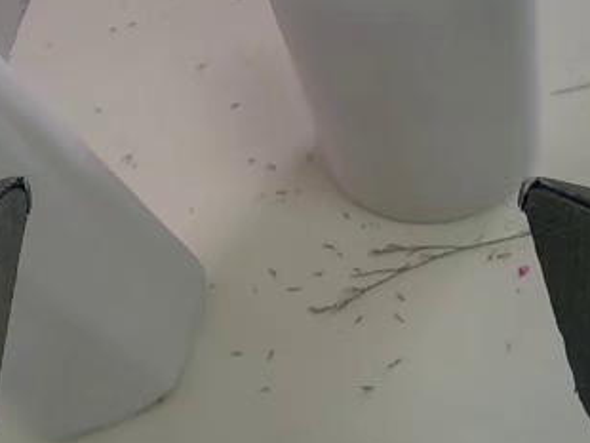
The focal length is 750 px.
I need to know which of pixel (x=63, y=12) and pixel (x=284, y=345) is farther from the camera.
Pixel (x=63, y=12).
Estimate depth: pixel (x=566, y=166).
~261 mm.
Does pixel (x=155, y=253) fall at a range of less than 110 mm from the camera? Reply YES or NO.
NO.
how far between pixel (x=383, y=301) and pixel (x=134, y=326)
~80 mm.
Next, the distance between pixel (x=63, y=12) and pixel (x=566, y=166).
~279 mm.
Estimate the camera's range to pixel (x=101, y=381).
~225 mm.
